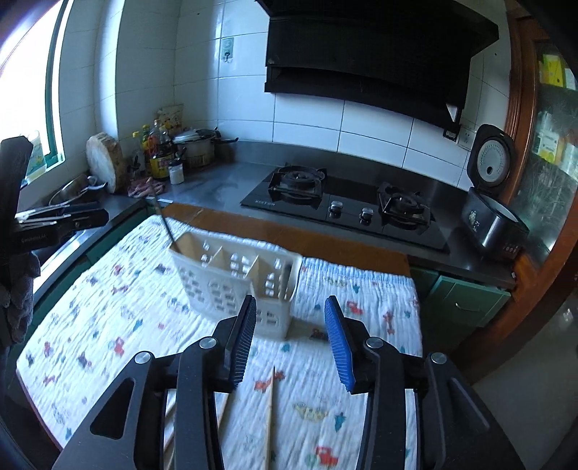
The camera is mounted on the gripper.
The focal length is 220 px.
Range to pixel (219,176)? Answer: 93.5 cm
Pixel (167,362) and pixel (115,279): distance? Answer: 49.5 cm
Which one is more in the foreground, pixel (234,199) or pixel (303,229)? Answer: Pixel (303,229)
